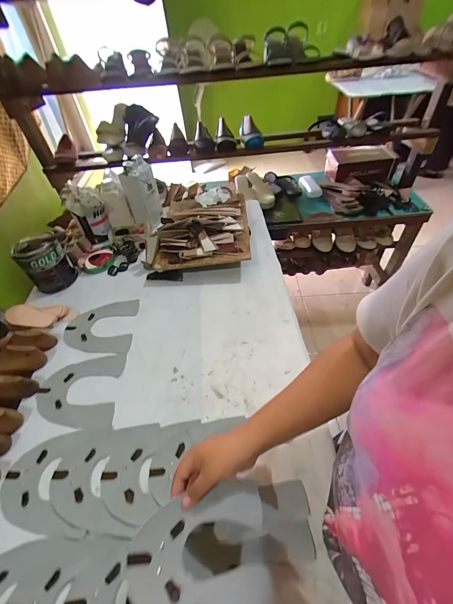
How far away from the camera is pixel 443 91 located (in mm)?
967

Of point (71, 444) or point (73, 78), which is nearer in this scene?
point (71, 444)

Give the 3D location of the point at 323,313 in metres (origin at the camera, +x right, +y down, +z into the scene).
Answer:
(0.563, 0.068, 1.604)

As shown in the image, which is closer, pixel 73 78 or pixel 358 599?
pixel 358 599

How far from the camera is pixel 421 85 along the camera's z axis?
6.227 ft

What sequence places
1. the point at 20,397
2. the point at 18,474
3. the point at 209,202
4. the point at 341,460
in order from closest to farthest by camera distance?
the point at 341,460 → the point at 18,474 → the point at 20,397 → the point at 209,202

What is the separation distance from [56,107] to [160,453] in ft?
8.227

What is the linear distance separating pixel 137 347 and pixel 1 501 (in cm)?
31.8

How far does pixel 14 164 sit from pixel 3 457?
1.438m

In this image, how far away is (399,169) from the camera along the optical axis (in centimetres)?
126.6

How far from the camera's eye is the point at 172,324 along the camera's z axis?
64.5cm

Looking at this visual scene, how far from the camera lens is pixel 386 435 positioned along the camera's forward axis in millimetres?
193

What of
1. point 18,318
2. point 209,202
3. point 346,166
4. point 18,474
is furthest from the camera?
point 346,166

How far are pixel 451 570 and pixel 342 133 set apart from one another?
1.181 m

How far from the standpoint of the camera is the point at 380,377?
0.713ft

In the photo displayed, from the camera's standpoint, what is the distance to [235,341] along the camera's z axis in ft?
1.987

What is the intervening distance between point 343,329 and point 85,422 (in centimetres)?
137.5

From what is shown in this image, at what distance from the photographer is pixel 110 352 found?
606 millimetres

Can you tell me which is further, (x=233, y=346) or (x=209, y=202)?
(x=209, y=202)

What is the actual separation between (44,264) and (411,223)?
134.4 cm

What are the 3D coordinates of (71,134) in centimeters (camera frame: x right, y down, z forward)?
(-125.6, -135.5, 224.4)

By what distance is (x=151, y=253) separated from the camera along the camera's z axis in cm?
77.1

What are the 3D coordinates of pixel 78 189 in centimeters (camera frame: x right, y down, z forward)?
(-42.9, -32.6, 79.9)
